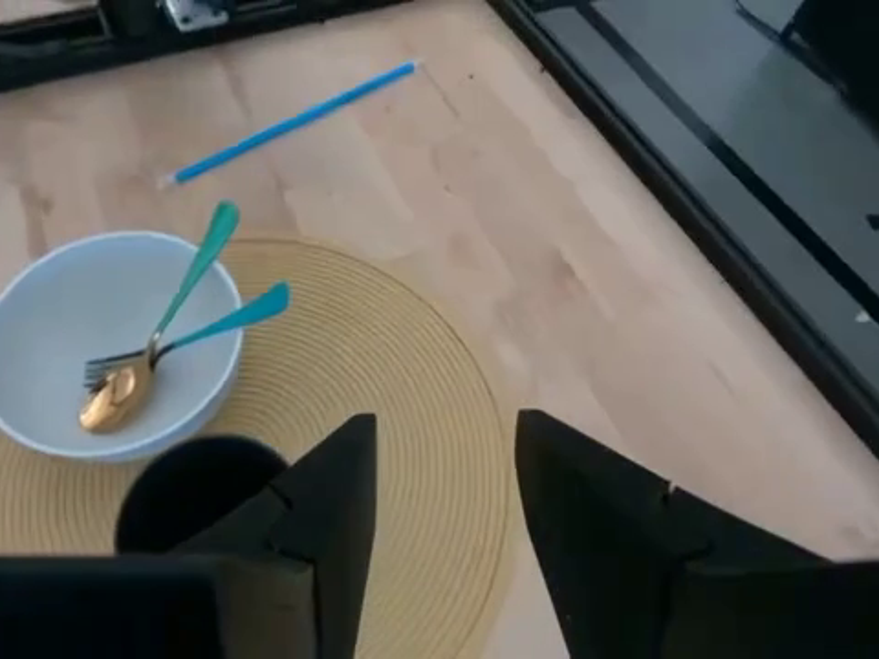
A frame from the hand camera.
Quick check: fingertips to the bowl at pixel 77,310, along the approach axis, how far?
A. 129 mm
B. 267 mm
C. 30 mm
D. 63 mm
B
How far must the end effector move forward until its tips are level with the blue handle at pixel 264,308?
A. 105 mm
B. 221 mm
B
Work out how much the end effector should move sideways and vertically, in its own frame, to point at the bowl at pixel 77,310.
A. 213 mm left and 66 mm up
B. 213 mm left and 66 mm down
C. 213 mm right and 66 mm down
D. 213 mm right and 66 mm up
B
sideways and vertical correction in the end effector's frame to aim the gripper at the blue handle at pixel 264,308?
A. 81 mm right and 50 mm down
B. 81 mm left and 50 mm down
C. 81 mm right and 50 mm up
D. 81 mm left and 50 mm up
B
